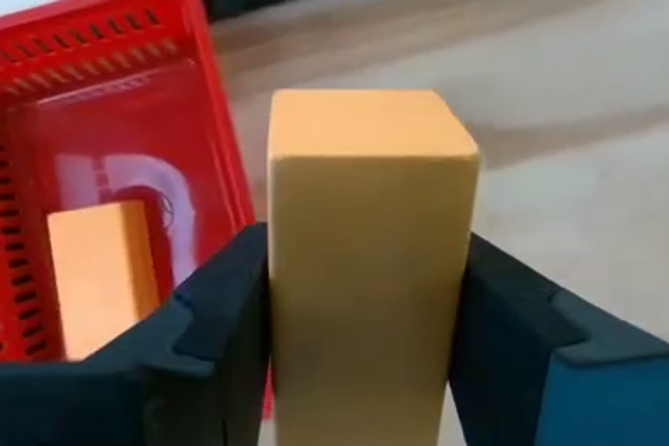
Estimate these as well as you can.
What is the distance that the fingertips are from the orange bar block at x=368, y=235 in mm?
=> 32
